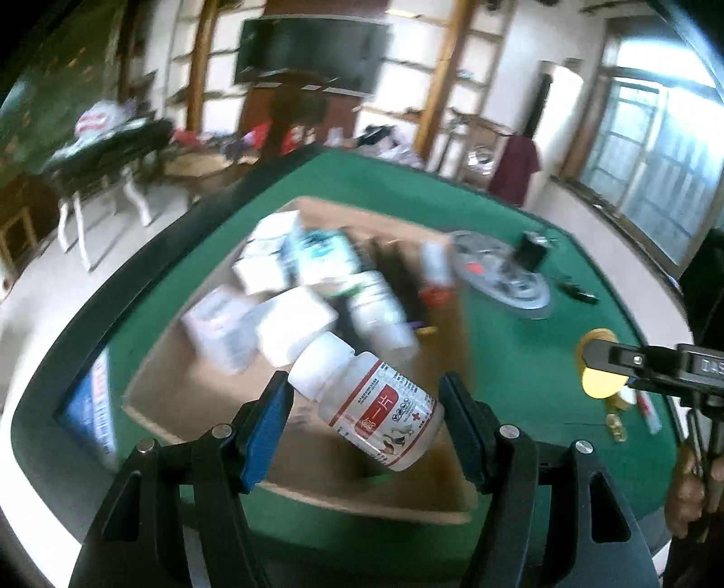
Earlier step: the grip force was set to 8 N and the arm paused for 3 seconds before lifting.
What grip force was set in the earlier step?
The grip force was set to 8 N.
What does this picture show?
A gripper with blue-padded fingers holds a small white bottle over a shallow brown box of assorted items on a green tabletop, with another robotic gripper at the right and a cluttered room behind.
From point [492, 114], how far is the white medicine bottle located at [367, 397]?
approx 2.373 m
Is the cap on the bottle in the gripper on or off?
On, closed
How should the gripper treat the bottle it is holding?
Grip it firmly enough that it doesn't slip, but not so hard that it dents.
